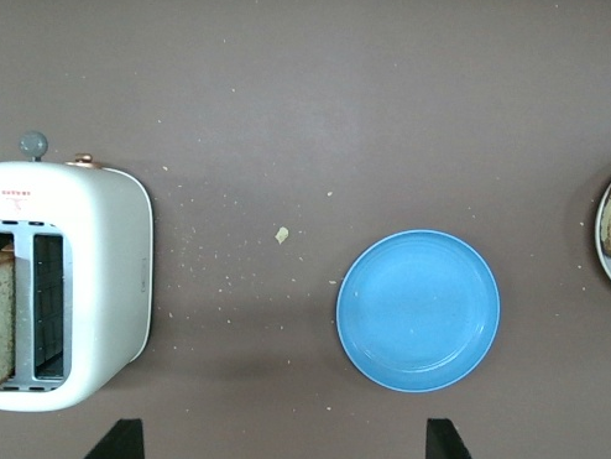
**Question:** Say the blue plate seen at (418, 298) is blown leftward. Does it drift toward the edge or the middle of the image?
**Answer:** the middle

**Question:** If you had to nudge the toaster into the gripper's reach, which direction, right or left, in the camera frame would you nudge it?
**Answer:** right

